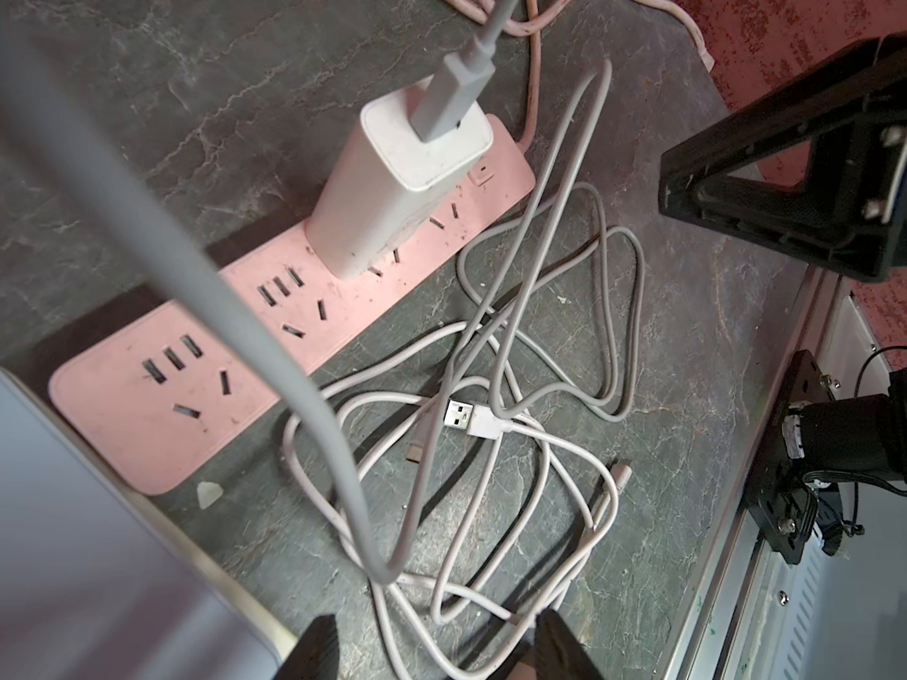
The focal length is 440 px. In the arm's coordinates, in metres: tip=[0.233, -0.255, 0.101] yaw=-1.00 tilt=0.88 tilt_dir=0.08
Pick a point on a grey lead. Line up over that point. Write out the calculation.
Grey lead: pixel (452, 100)
Going straight down, the gripper lands at: (321, 583)
Offset right in the image ≈ -0.003 m
Offset up in the image ≈ 0.122 m
Image right, in the arm's axes = (cos(yaw), sin(yaw)) = (cos(-1.00), sin(-1.00)) = (0.540, -0.841)
Image up, in the arm's axes = (-sin(yaw), cos(yaw)) = (0.841, 0.540)
Move = offset right × image right + offset up × image up = -0.003 × (0.540, -0.841) + 0.122 × (0.841, 0.540) = (0.101, 0.068) m
New position = tip + move = (0.233, -0.255) + (0.101, 0.068) = (0.334, -0.187) m
Length of the move = √(0.101² + 0.068²) = 0.122 m
Lined up before moving (within 0.02 m)? 0.122 ≥ 0.02, so no
